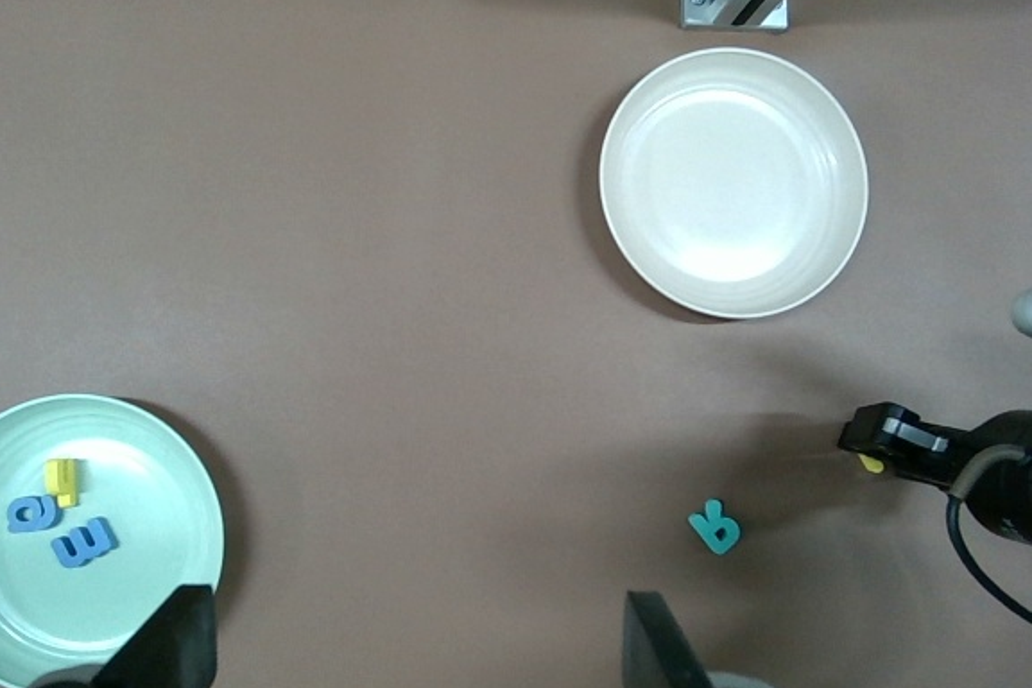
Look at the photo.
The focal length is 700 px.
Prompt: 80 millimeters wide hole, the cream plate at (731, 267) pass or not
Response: no

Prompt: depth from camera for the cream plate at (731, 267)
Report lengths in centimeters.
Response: 51.5 centimeters

